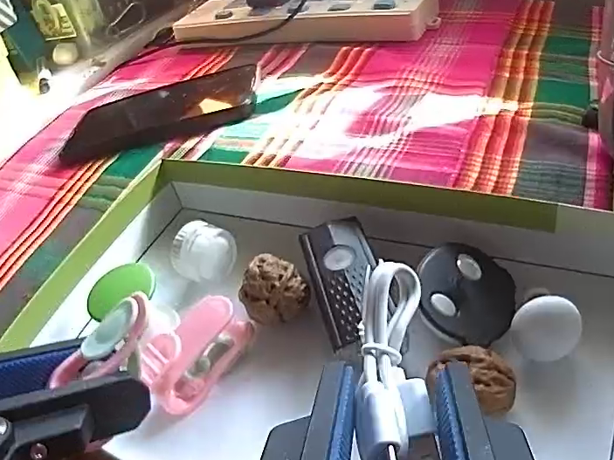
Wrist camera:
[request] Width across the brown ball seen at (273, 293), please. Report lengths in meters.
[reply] 0.027m
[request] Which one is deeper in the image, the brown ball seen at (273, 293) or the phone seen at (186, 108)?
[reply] The phone is more distant.
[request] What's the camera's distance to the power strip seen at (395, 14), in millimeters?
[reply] 402mm, roughly.
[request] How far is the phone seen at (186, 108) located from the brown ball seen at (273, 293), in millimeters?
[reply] The distance is about 221mm.
